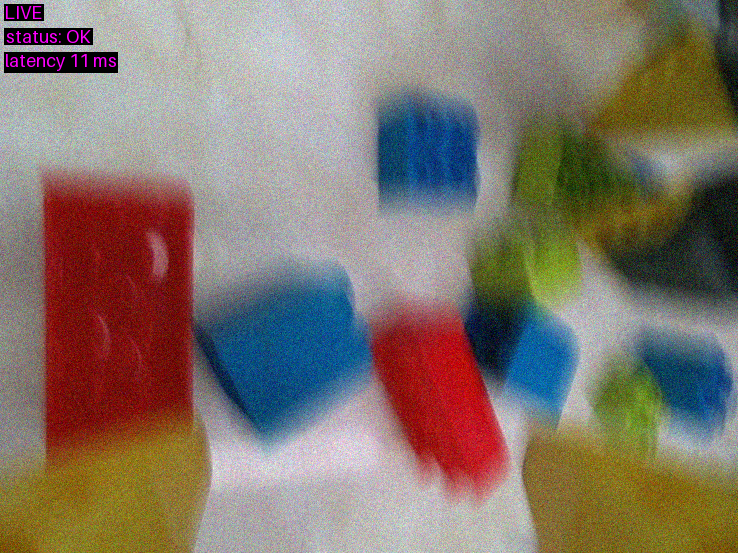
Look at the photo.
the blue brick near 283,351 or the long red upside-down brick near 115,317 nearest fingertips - the blue brick
